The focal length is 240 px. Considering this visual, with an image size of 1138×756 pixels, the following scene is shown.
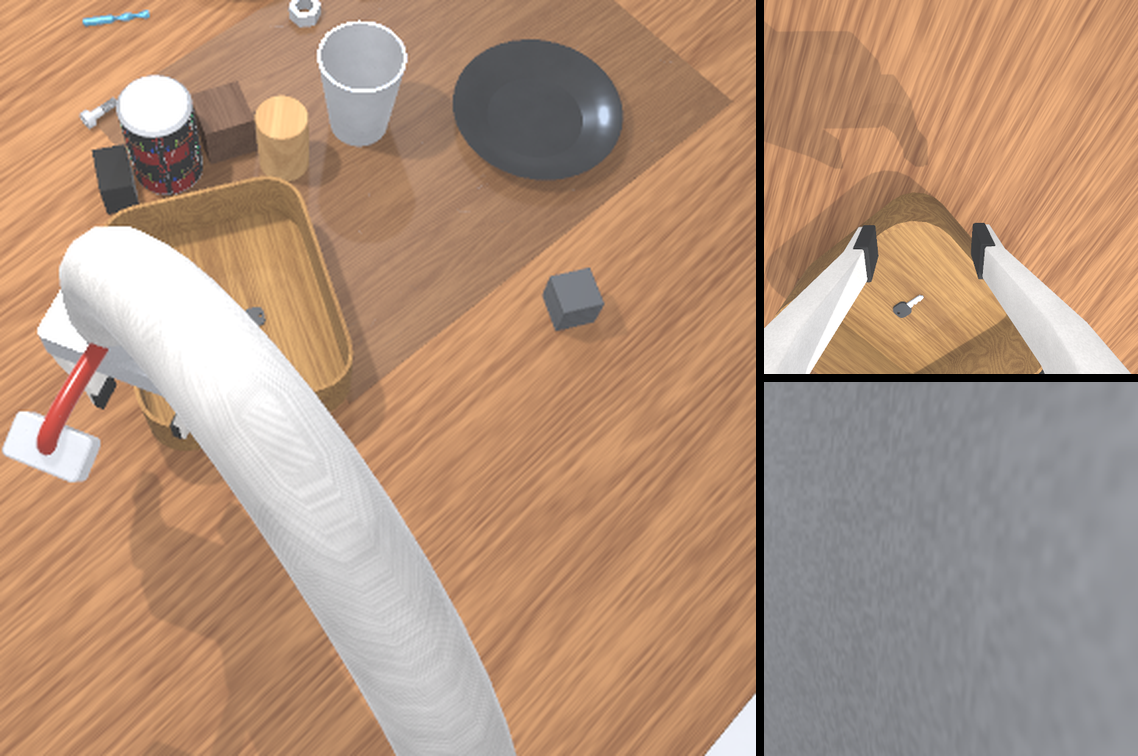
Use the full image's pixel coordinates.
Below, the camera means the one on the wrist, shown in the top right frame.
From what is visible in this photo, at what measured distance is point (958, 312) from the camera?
31.7 cm

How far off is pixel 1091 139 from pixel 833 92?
262 mm

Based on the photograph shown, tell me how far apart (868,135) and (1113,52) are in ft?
0.795

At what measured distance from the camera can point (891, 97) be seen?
0.738ft

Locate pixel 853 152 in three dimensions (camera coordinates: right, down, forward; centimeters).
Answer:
(-9.9, -3.5, 23.7)

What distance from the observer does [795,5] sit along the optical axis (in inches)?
7.55

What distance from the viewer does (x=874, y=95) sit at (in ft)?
0.730

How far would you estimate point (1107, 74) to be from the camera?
24.5cm

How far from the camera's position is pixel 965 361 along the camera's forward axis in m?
0.332

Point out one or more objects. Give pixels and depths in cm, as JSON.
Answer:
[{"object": "bin", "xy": [936, 323], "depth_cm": 31.9}, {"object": "key", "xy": [905, 307], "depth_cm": 30.1}]

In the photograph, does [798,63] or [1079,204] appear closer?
[798,63]

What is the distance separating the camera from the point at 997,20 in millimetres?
216

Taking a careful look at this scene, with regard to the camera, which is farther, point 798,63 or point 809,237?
point 809,237

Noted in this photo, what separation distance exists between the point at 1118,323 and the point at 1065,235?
175 millimetres

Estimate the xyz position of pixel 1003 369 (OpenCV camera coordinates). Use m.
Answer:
(0.062, 0.218, 0.296)

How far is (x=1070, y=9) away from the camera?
222 millimetres

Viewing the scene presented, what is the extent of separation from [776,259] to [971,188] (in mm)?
239
